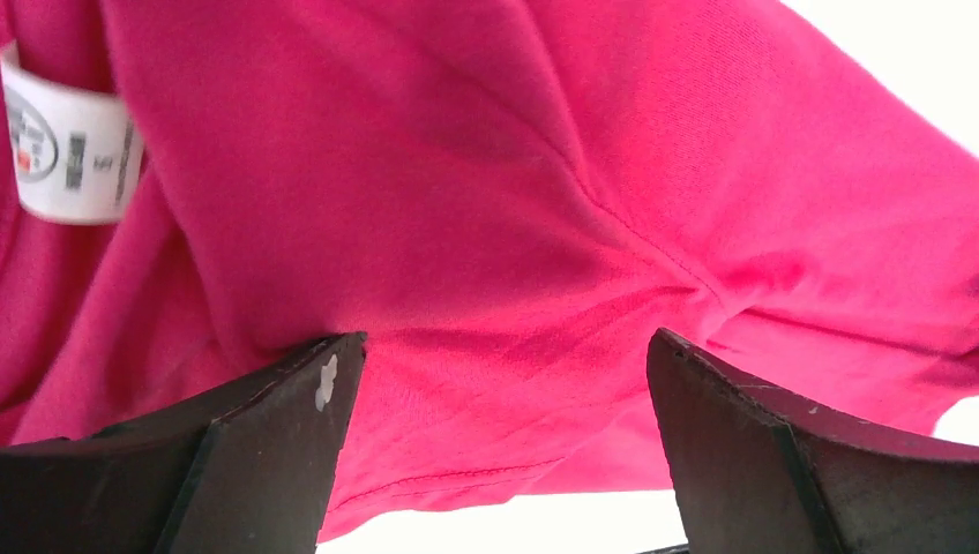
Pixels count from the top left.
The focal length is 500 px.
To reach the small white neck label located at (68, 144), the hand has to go left.
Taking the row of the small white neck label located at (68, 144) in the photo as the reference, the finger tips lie below it.
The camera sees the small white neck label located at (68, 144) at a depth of 0.101 m.
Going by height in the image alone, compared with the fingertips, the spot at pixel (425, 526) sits lower.
